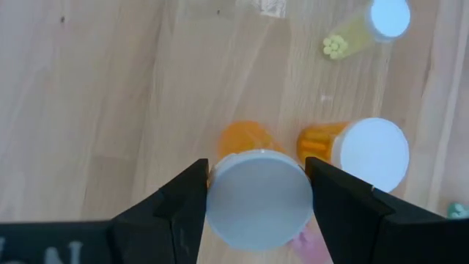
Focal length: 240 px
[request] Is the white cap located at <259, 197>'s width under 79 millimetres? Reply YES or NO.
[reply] YES
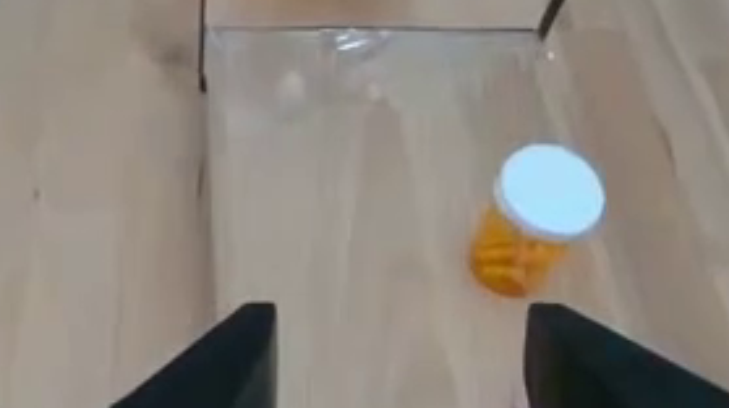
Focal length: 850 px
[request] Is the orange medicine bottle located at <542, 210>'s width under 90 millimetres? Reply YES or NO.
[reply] YES
